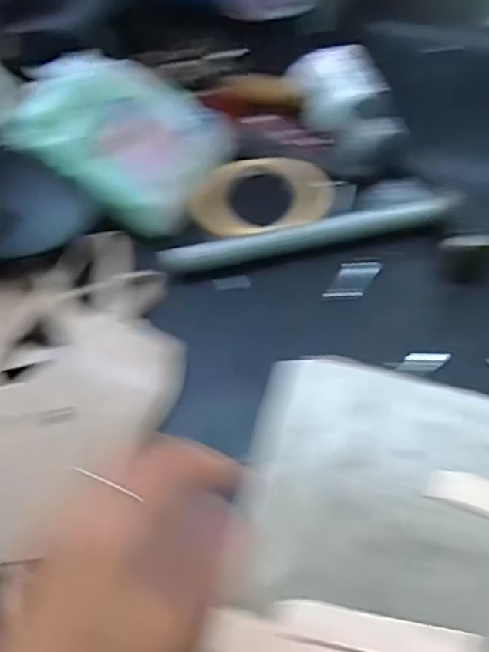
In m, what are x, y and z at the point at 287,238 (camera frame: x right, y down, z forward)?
(0.032, -0.066, 0.468)

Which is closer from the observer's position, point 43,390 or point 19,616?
point 19,616

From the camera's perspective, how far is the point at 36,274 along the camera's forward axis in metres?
0.455

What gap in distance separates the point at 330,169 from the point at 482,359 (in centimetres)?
20.8

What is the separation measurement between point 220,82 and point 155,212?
0.404ft

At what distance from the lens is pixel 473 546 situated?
1.042 ft

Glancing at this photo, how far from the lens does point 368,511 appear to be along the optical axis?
333mm

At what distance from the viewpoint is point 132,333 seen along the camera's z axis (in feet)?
1.380

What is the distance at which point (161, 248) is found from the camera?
1.506 ft

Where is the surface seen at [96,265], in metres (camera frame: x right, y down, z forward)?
(-0.113, -0.045, 0.462)

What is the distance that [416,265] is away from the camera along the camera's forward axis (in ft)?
1.513

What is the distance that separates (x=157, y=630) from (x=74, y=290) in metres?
0.280

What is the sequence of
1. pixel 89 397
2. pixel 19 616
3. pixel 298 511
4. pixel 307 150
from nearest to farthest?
pixel 19 616
pixel 298 511
pixel 89 397
pixel 307 150

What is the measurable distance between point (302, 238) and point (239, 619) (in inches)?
11.00

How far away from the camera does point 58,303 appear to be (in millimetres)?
438

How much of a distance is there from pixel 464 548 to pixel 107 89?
380 millimetres

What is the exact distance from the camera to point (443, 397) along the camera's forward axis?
1.220 feet

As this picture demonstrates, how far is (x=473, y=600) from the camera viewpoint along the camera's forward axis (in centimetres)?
30.2

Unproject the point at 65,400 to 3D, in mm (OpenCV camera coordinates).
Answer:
(-113, 47, 383)

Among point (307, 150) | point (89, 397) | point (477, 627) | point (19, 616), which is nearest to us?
point (19, 616)

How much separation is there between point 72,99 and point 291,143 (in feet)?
0.662

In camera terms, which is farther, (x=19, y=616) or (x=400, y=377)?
(x=400, y=377)

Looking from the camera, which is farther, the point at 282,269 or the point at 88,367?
the point at 282,269
